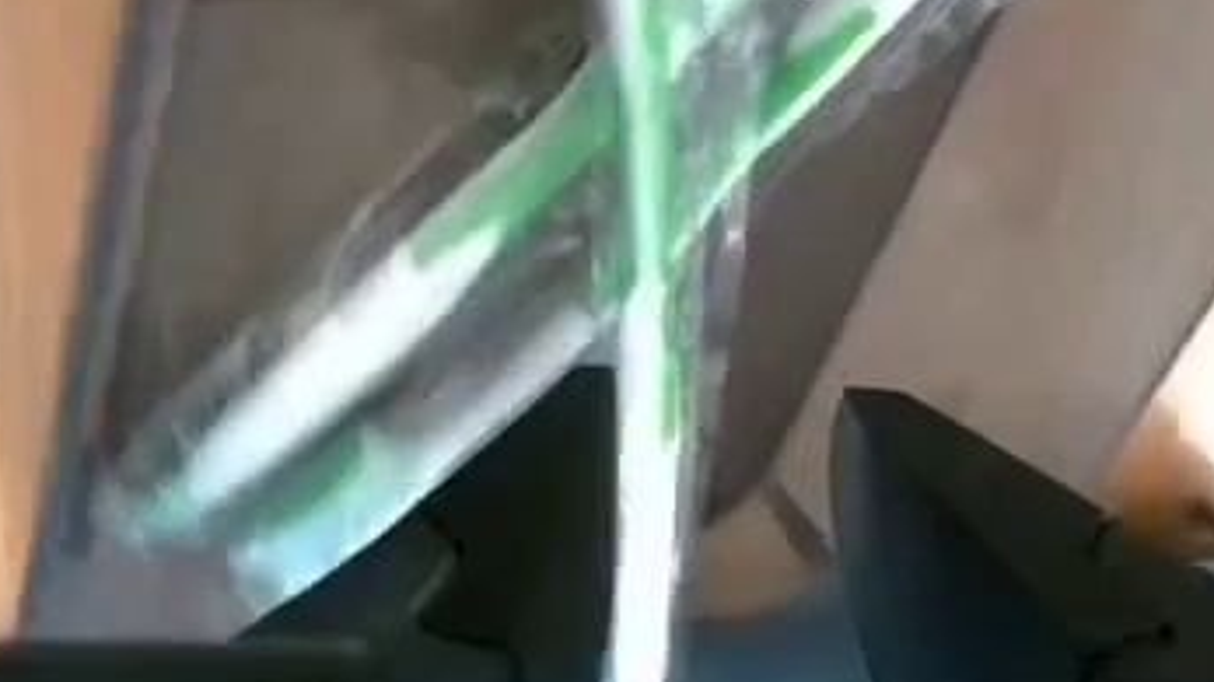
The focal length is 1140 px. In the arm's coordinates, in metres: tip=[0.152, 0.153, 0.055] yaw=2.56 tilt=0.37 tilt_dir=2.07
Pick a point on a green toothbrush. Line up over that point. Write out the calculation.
Green toothbrush: pixel (638, 113)
Where the gripper would land: (545, 127)
Offset right in the image: about 0.013 m
Offset up in the image: about 0.002 m
Image right, in the arm's axes = (cos(yaw), sin(yaw)) = (cos(2.56), sin(2.56)) = (-0.836, 0.549)
Image up, in the arm's axes = (-sin(yaw), cos(yaw)) = (-0.549, -0.836)
Move = offset right * image right + offset up * image up = 0.013 * (-0.836, 0.549) + 0.002 * (-0.549, -0.836) = (-0.012, 0.005) m
New position = tip + move = (0.152, 0.153) + (-0.012, 0.005) = (0.140, 0.158) m
Distance to move = sqrt((-0.012)^2 + 0.005^2) = 0.013 m
Lined up before the move (within 0.02 m)? 0.013 < 0.02, so yes
